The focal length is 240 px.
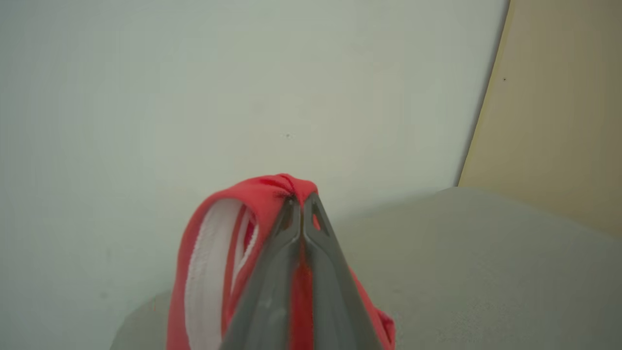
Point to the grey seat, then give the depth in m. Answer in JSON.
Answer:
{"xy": [486, 272], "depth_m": 0.347}

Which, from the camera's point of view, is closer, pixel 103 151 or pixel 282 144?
pixel 103 151

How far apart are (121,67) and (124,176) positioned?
164 mm

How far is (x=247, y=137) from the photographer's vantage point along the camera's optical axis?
444 mm

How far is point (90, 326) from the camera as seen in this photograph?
42.6cm

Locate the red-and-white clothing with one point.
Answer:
(218,253)

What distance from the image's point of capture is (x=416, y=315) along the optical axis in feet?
0.948

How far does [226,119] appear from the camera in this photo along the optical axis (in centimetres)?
41.8

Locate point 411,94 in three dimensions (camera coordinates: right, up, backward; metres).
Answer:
(0.254, 0.250, -0.591)

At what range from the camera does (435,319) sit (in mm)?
282

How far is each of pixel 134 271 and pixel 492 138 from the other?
38.76 inches

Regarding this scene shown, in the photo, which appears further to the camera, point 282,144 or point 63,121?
point 282,144

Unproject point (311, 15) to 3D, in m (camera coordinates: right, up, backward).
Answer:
(0.002, 0.318, -0.419)

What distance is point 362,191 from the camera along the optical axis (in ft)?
2.079

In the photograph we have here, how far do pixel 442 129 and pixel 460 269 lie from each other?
487 millimetres

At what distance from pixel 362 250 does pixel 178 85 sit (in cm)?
40.4

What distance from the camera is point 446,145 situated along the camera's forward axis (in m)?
0.736

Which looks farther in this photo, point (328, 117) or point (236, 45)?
point (328, 117)

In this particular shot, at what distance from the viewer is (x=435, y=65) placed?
58.9 centimetres
